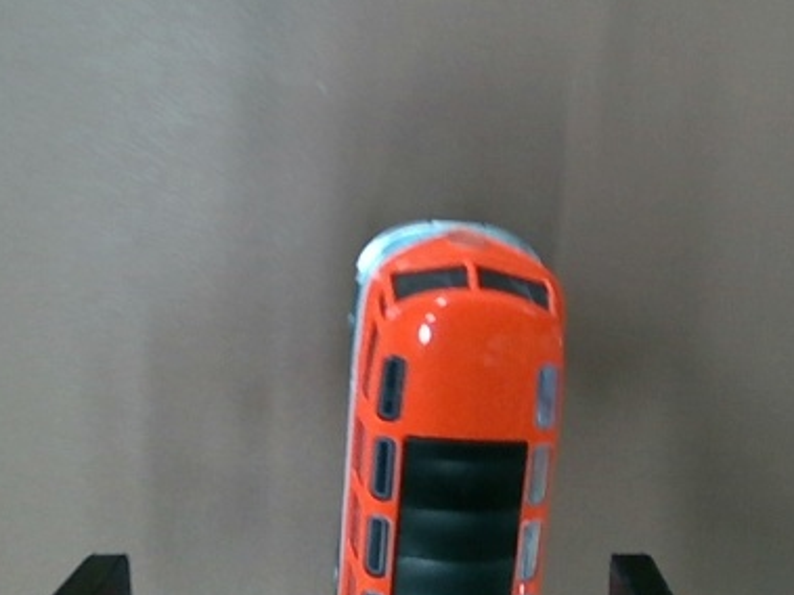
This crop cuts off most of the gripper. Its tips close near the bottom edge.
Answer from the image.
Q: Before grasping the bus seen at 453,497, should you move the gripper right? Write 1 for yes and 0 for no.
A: 1
